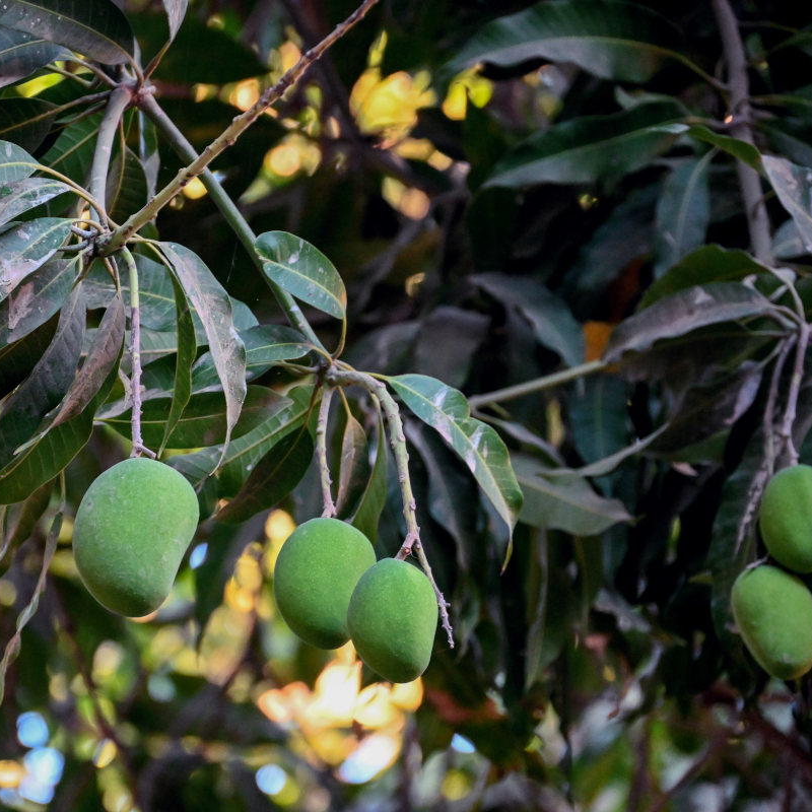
**Question:** Quick sanity check: the small green mango @ [134, 535] more than 2 meters out from the camera? Yes or no?
**Answer:** no

**Question:** Am I right that the spot at pixel [767, 597] is closer to the camera than the spot at pixel [404, 594], or not? Yes or no?
**Answer:** no

**Question:** From the camera, how far is the spot at pixel [790, 639] (meters)?
**Answer:** About 1.013 meters from the camera.

**Question:** Please estimate how far the spot at pixel [713, 291] lies from the small green mango @ [134, 535]. [meters]
**Answer:** Around 0.569 meters.

**Question:** Is the spot at pixel [713, 291] less than 2.1 meters out from the lens? Yes or no?
**Answer:** yes

**Question:** how far apart the spot at pixel [790, 639] and the spot at pixel [767, 597]
[meters]
**Answer:** approx 0.031 meters

